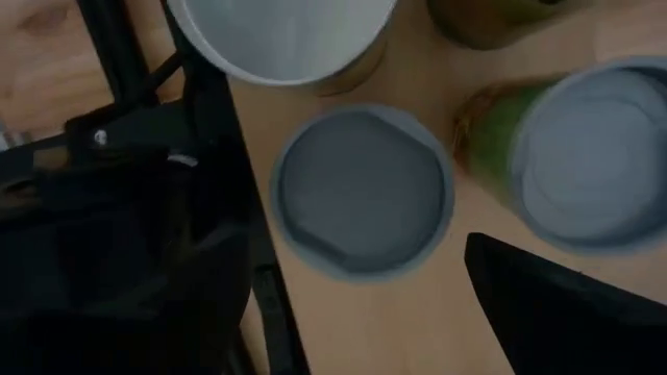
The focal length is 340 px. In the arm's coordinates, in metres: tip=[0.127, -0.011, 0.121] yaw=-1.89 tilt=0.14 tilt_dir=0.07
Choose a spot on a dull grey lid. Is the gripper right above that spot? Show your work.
Dull grey lid: pixel (362, 186)
Spot straight below the gripper: (365, 228)
Gap right in the image ≈ -0.001 m
Gap up in the image ≈ 0.016 m
Image right, in the arm's axes = (cos(yaw), sin(yaw)) = (cos(-1.89), sin(-1.89)) = (-0.314, -0.949)
Image up, in the arm's axes = (-sin(yaw), cos(yaw)) = (0.949, -0.314)
Move = gap right · image right + gap up · image up = -0.001 · (-0.314, -0.949) + 0.016 · (0.949, -0.314) = (0.015, -0.004) m
Target = tip + move = (0.127, -0.011) + (0.015, -0.004) = (0.142, -0.015) m
Distance to move = √(0.015² + (-0.004)²) = 0.016 m
Lined up (within 0.02 m)? 0.016 < 0.02, so yes
